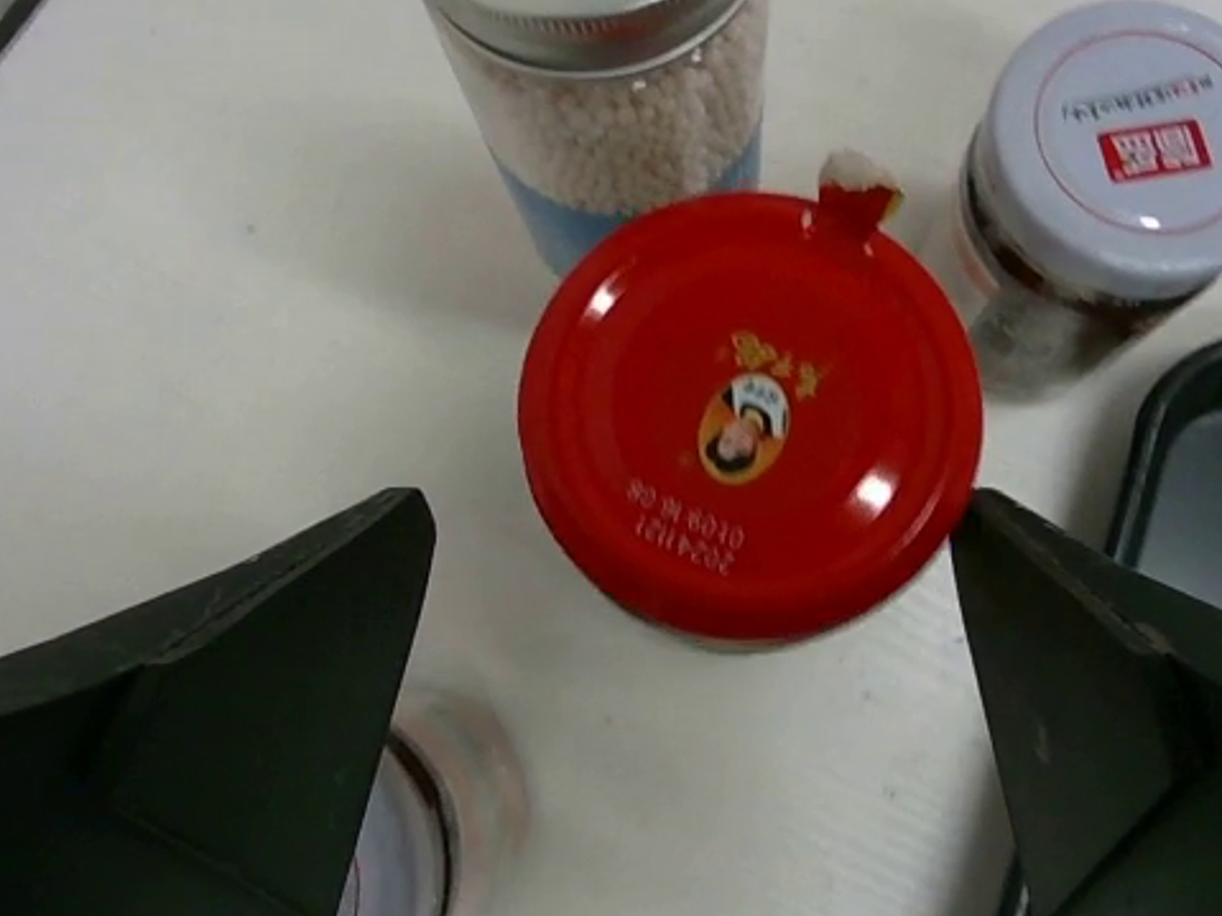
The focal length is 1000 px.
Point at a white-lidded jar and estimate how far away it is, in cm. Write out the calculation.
Location: (1141, 146)
Opposite edges: (1011, 59), (1183, 306)
Apparent span = sqrt((1183 - 1011)^2 + (306 - 59)^2) = 301 px
Actual span ≈ 6.0 cm
Distance from the camera = focal length * actual span / apparent span = 1000 * 6.0 / 301 = 19.9 cm
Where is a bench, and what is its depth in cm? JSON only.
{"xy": [177, 287], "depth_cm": 28.9}
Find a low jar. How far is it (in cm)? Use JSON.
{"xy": [445, 822], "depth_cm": 18.7}
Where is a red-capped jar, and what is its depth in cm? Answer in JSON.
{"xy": [751, 414], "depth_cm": 13.5}
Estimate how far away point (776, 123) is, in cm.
30.0
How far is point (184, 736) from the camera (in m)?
0.084
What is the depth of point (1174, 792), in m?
0.076
